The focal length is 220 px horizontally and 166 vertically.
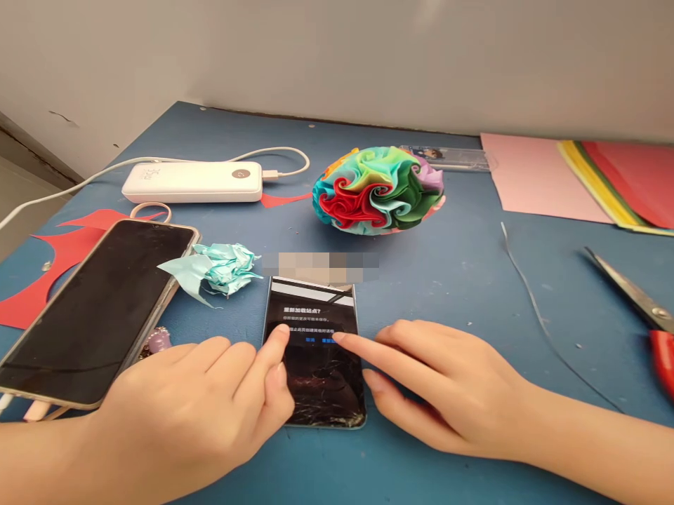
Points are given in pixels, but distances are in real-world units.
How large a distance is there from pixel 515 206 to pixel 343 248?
233 mm

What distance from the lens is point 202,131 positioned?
0.307 m

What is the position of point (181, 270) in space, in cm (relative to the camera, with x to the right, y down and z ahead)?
(-11.8, 1.8, 14.8)

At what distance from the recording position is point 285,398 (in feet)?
0.376

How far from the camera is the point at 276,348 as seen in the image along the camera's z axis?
139 millimetres

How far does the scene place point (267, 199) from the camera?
0.258 meters

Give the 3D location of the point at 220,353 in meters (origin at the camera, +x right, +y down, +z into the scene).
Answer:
(-0.066, 0.077, 0.115)

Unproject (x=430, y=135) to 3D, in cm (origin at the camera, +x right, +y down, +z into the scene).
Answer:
(14.4, -25.0, 40.1)

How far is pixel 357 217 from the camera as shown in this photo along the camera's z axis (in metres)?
0.181

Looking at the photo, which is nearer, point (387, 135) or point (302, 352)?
point (302, 352)

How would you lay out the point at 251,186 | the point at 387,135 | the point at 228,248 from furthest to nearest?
the point at 387,135 → the point at 251,186 → the point at 228,248

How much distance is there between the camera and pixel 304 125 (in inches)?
14.61

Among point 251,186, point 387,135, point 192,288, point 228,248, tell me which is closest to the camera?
point 192,288

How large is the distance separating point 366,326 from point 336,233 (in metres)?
0.124

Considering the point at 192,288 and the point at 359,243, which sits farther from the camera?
the point at 359,243

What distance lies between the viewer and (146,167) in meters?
0.212

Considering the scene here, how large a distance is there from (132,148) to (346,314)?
0.400 metres

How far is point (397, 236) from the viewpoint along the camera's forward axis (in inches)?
10.29

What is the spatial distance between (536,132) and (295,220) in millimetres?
435

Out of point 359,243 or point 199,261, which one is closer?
point 199,261

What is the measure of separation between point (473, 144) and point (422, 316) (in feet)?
1.225

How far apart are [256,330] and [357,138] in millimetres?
393

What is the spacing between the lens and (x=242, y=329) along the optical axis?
17.2 centimetres
